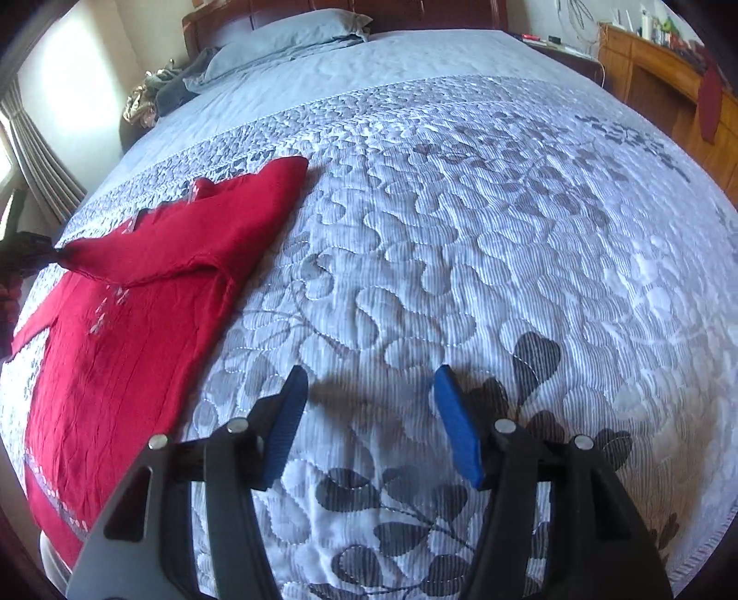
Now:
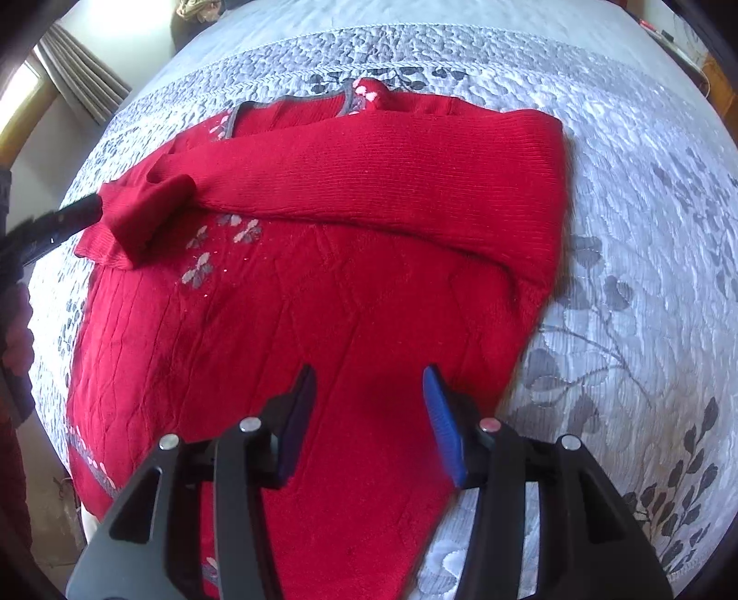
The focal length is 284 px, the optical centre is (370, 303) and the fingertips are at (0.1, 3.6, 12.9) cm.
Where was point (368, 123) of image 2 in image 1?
[188, 211]
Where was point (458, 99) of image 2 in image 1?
[251, 173]
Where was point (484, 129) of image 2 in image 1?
[248, 189]
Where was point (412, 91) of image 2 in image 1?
[232, 178]
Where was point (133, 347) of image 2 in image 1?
[62, 379]
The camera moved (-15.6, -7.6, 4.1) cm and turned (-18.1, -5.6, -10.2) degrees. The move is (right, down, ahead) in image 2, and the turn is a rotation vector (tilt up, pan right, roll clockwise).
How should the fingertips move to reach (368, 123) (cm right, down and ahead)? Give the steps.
Match in image 1: (188, 211)
Lens distortion: too large to triangulate
Depth by eye ≈ 19.3 cm
Right of the camera ≈ -0.1 cm
Down from the camera ≈ -14.2 cm
Offset = (right, down, depth) - fingertips = (-0.1, -14.2, 19.3) - (0.1, 3.6, 12.9) = (-0.2, -17.8, 6.4) cm
Between the fingers? no
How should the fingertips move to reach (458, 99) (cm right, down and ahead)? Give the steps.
Match in image 1: (251, 173)
Lens distortion: too large to triangulate
Depth by eye ≈ 19.3 cm
Right of the camera ≈ 7.8 cm
Down from the camera ≈ -17.9 cm
Offset = (right, down, depth) - fingertips = (7.8, -17.9, 19.3) - (0.1, 3.6, 12.9) = (7.7, -21.5, 6.4) cm
Between the fingers? no
